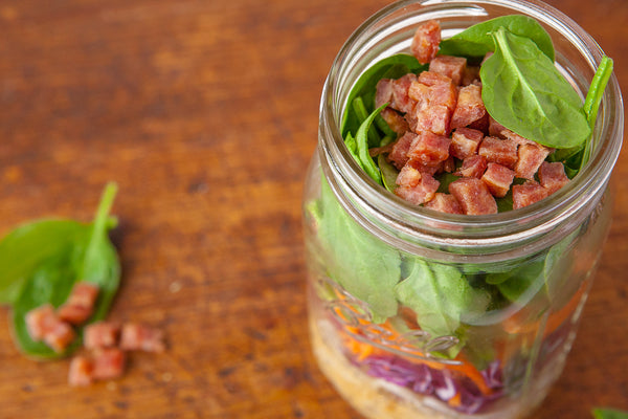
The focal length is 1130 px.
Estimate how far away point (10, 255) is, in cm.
39.5
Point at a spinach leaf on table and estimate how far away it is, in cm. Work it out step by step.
Location: (67, 271)
Endpoints: (19, 347), (115, 185)
Apparent size = √((115 − 19)² + (347 − 185)²) = 188 px
True size ≈ 6.6 cm
Distance from the camera = focal length × true size ÷ apparent size = 1130 × 6.6 ÷ 188 = 39.7 cm
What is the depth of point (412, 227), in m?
0.285
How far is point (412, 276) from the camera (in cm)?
30.1
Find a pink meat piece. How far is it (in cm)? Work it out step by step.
Location: (49, 328)
Endpoints: (28, 312), (69, 344)
Apparent size = √((69 − 28)² + (344 − 312)²) = 52 px
True size ≈ 1.8 cm
Distance from the camera = focal length × true size ÷ apparent size = 1130 × 1.8 ÷ 52 = 39.1 cm
